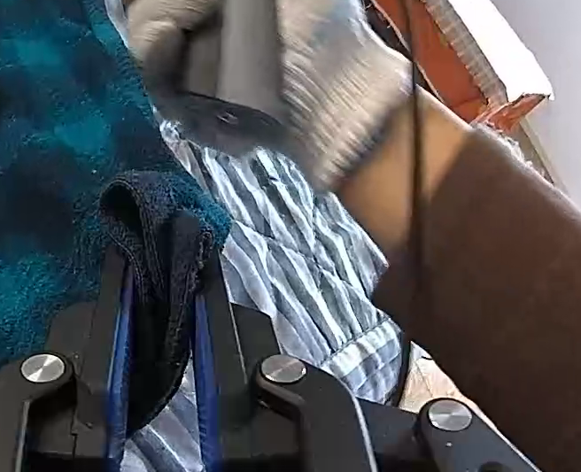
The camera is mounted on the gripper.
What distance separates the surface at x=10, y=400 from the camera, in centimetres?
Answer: About 6.8 centimetres.
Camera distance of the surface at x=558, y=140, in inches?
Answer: 121.4 inches, roughly.
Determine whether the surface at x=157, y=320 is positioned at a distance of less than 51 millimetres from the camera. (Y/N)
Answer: N
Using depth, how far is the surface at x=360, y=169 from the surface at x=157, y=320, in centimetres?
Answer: Around 13.4 centimetres, point to point.
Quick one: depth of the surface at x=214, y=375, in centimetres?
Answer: About 8.4 centimetres.
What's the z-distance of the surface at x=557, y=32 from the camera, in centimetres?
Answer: It's 288.5 centimetres away.
